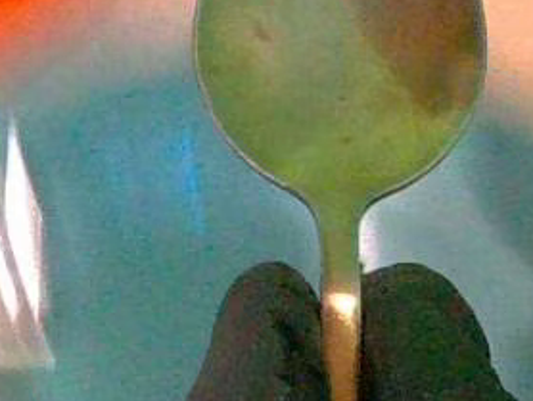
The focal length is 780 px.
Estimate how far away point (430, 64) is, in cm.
11.6
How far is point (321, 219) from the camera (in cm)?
10.9
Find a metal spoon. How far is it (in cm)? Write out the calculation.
Position in the image: (342, 0)
Edges: (252, 165), (484, 69)
Span in the image = √((484 − 252)² + (165 − 69)²) = 251 px
True span ≈ 3.9 cm
Depth = focal length × true span ÷ span in the image = 780 × 3.9 ÷ 251 = 12.1 cm
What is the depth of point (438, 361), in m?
0.073
